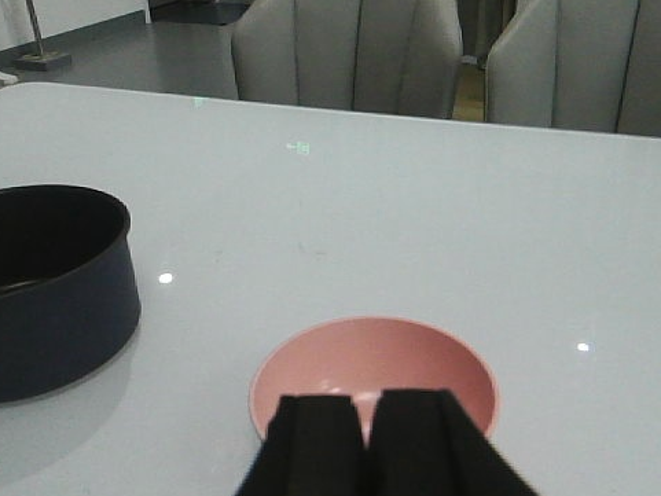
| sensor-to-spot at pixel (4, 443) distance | 41.9 cm. |
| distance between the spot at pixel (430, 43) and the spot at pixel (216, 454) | 103.8 cm. |
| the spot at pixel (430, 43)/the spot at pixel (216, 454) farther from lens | The spot at pixel (430, 43). |
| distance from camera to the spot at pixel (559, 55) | 121.8 cm. |
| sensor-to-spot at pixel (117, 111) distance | 99.2 cm. |
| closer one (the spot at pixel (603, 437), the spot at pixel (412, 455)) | The spot at pixel (412, 455). |
